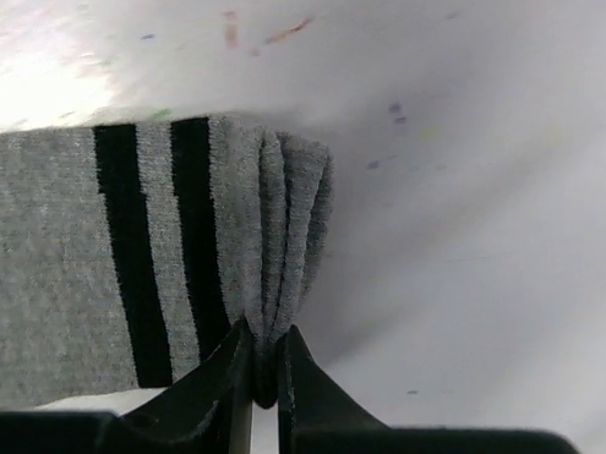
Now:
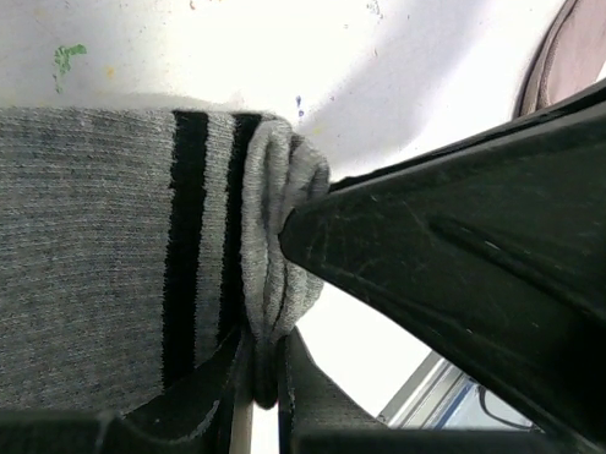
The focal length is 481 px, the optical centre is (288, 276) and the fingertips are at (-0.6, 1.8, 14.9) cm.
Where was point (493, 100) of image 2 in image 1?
out of view
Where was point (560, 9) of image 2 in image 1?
out of view
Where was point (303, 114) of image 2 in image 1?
[404, 120]
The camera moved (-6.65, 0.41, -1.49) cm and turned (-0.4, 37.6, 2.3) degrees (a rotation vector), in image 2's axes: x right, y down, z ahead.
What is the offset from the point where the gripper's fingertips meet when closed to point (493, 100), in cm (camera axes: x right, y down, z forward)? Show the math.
In image 1: out of view, so can't triangulate
Depth by eye ≈ 23.8 cm
Right of the camera ≈ 10.3 cm
Down from the camera ≈ -8.8 cm
Offset = (right, down, depth) - fingertips = (10.3, -8.8, 23.8) - (-0.6, 1.8, 14.9) = (10.9, -10.6, 8.9) cm
Between the fingers? no
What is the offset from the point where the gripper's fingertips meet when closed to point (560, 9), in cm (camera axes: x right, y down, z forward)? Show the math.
In image 1: out of view, so can't triangulate
Depth by eye ≈ 25.9 cm
Right of the camera ≈ 14.9 cm
Down from the camera ≈ -14.6 cm
Offset = (right, down, depth) - fingertips = (14.9, -14.6, 25.9) - (-0.6, 1.8, 14.9) = (15.5, -16.4, 11.0) cm
Between the fingers? no
